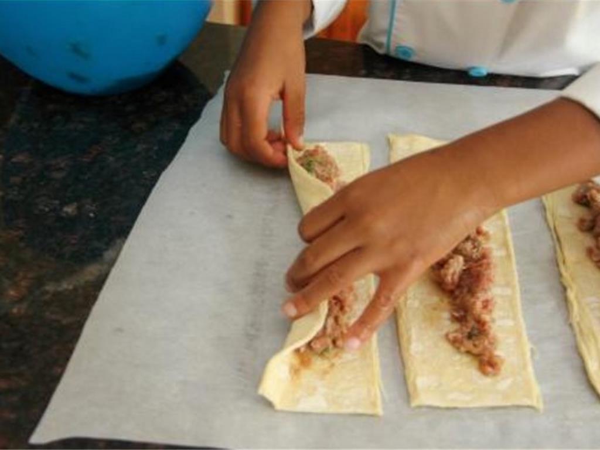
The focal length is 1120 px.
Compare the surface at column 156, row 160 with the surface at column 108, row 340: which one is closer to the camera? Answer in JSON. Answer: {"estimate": "surface at column 108, row 340"}
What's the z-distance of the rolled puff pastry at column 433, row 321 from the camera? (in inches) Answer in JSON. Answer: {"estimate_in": 33.6}
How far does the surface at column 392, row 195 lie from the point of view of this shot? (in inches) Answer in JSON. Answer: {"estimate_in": 30.3}
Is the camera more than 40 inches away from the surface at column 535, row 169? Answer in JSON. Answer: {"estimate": false}
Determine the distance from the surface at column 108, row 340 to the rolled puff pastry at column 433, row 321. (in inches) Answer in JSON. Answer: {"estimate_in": 9.7}
